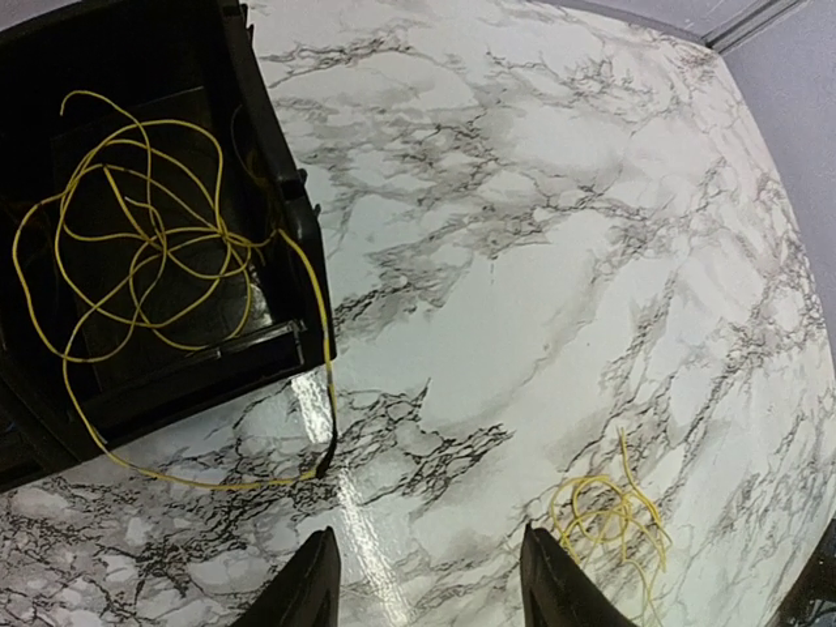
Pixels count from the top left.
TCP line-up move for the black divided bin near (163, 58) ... Left by 5.1 inches, then up by 5.4 inches
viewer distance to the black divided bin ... 6.4 inches
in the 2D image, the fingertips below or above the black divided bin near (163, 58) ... Below
